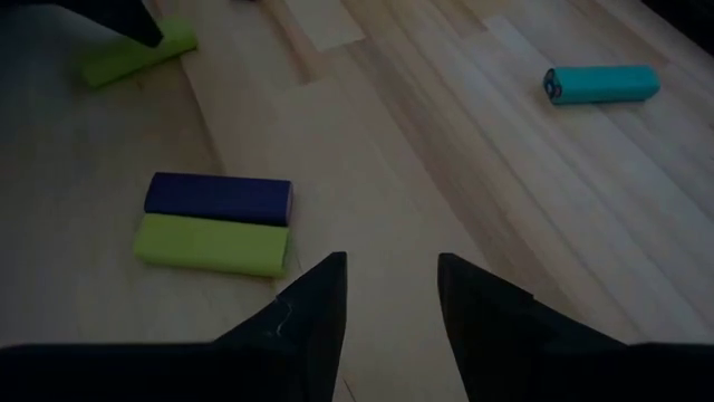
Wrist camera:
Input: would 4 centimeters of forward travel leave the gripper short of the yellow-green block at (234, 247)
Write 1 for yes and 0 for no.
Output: 1
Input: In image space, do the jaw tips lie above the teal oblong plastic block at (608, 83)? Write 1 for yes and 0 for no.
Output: 0
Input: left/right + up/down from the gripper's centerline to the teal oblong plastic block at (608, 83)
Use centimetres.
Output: right: 16.3 centimeters, up: 4.7 centimeters
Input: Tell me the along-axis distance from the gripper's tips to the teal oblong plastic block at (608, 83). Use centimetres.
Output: around 17.0 centimeters
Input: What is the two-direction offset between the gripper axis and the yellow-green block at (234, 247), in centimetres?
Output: left: 7.4 centimeters, down: 2.8 centimeters
